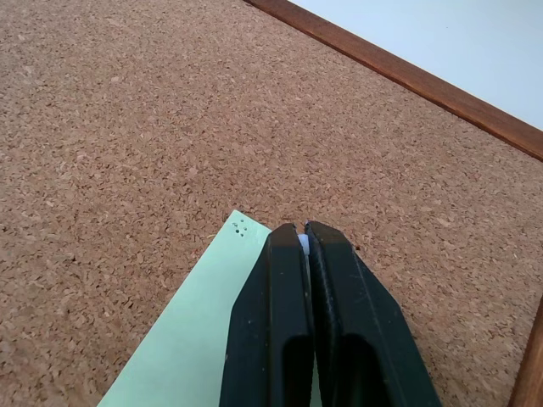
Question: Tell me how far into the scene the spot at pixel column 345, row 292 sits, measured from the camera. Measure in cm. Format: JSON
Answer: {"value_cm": 6.7}

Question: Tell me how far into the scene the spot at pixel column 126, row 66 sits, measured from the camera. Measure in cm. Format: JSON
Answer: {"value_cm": 15.0}

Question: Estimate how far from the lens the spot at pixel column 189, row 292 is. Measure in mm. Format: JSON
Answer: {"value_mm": 97}

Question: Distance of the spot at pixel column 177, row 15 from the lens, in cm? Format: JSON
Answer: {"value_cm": 17.8}

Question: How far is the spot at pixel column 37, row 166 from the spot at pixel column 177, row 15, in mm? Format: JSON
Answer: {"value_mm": 113}

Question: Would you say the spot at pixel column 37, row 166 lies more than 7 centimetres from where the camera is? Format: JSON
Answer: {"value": true}

